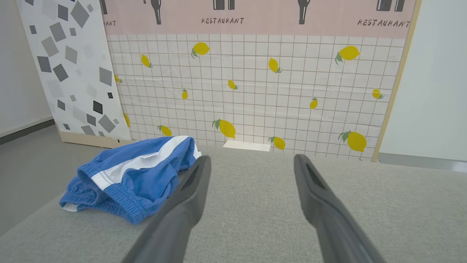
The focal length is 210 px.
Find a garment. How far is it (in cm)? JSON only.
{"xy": [123, 185], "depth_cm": 28.0}
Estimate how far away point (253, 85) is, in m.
0.93
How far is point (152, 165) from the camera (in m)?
0.33
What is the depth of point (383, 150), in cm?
107.4
